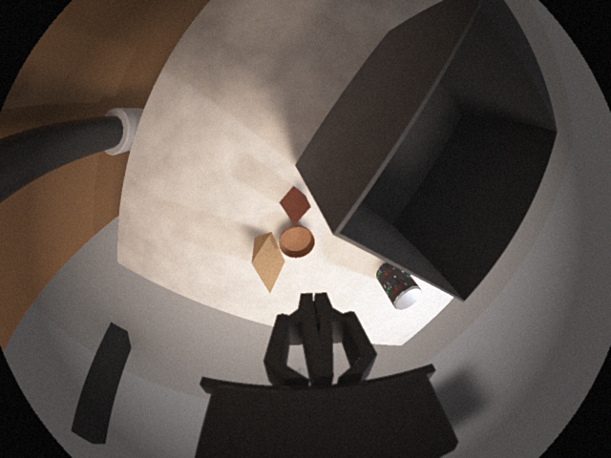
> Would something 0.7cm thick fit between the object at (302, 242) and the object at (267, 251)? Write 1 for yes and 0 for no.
1
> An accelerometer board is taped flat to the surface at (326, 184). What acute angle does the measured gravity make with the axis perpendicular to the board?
90 degrees.
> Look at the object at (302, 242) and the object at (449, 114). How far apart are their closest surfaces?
8.6cm.
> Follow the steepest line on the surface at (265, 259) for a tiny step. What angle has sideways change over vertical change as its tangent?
24 degrees.
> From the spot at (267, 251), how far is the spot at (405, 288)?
29.3cm.
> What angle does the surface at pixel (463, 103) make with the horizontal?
89 degrees.
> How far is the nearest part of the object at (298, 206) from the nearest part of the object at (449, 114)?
3.2cm.
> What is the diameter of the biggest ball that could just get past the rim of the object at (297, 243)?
6.7cm.
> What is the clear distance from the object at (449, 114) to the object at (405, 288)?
9.5cm.
